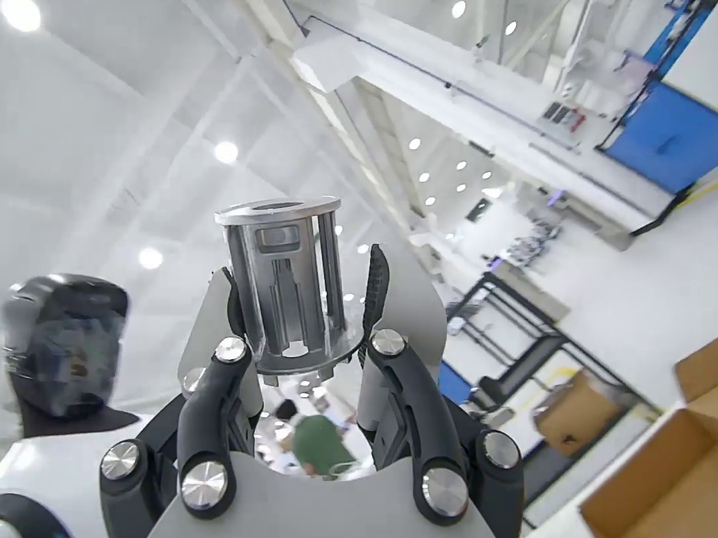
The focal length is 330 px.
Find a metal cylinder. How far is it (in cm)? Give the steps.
Position in the image: (298, 330)
Endpoints: (239, 298), (341, 282)
Span in pixels = √((341 - 239)² + (298 - 282)²) = 103 px
Real span ≈ 3.5 cm
Depth = focal length · real span / span in pixels = 330 · 3.5 / 103 = 11.2 cm
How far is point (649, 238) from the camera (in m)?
3.236
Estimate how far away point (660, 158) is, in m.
3.022
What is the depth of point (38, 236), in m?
2.648
